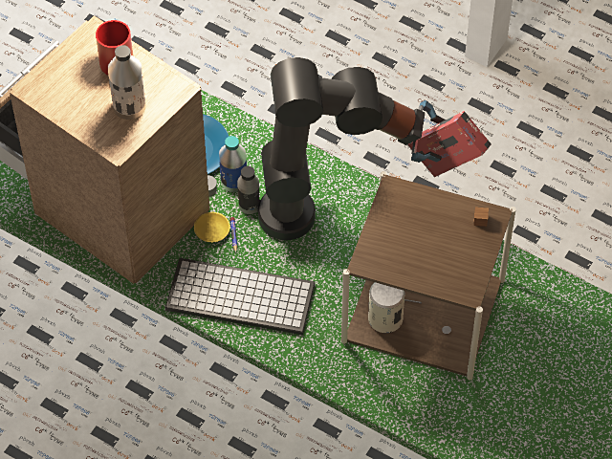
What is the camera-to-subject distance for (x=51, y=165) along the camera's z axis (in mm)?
4160

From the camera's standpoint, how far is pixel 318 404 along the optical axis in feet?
16.151

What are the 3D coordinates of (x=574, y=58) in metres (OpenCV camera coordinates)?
(0.740, -0.471, 5.508)

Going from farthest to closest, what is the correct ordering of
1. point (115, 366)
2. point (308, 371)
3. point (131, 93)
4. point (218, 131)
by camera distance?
point (115, 366) → point (218, 131) → point (308, 371) → point (131, 93)

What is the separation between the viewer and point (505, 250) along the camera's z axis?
420.1 centimetres

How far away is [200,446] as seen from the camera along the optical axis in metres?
4.861

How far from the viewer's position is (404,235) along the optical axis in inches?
159.30

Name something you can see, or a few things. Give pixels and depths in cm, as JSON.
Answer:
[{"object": "bowl", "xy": [211, 227], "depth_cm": 438.5}, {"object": "cube", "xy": [481, 216], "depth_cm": 403.9}]

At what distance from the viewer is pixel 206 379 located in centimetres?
496.2

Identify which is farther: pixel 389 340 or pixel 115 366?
pixel 115 366

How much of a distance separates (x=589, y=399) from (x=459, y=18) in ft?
5.641

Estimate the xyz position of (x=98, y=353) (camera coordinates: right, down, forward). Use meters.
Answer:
(-0.521, 0.310, 5.002)

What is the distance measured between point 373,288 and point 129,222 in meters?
0.525

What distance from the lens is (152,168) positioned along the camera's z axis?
406.5 cm

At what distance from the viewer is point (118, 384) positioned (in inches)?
195.02

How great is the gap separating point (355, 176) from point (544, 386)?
660mm

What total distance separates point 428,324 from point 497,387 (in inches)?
7.98

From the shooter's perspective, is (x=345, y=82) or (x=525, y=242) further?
(x=525, y=242)
